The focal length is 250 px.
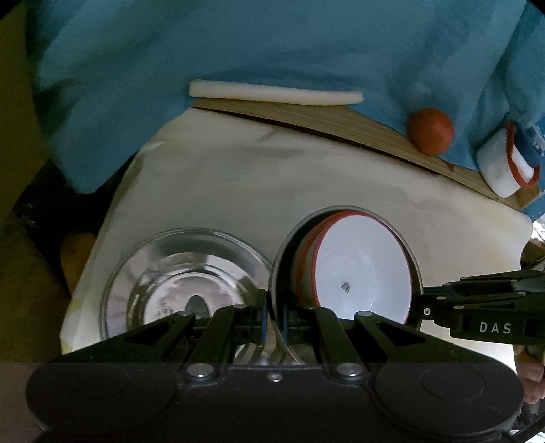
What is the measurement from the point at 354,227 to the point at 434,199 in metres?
0.313

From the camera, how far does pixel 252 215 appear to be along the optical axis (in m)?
0.278

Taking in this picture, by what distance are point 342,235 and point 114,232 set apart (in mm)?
202

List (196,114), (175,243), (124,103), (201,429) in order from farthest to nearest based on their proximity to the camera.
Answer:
(196,114)
(175,243)
(124,103)
(201,429)

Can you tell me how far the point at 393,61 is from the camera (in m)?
0.263

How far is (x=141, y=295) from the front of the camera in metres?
0.187

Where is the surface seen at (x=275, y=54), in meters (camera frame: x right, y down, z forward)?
(0.001, -0.223, 0.251)

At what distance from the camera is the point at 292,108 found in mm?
290

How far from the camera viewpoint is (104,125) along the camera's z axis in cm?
14.9

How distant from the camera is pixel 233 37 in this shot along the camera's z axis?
21.5cm

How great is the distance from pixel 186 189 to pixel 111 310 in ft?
0.504

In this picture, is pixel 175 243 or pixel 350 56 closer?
pixel 175 243

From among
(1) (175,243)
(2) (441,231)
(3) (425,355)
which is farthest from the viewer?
(2) (441,231)

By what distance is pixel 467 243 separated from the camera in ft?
1.152

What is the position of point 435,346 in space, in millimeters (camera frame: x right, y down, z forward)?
(51, 34, 64)

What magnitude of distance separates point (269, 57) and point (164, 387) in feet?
1.076

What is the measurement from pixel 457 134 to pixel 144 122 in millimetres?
470

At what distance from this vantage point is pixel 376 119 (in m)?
0.320

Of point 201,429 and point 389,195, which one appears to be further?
point 389,195

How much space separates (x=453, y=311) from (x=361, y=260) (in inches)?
3.01

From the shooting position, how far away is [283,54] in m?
0.254

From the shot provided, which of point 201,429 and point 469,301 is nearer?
point 201,429

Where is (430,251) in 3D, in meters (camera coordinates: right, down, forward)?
(0.226, 0.019, 0.320)
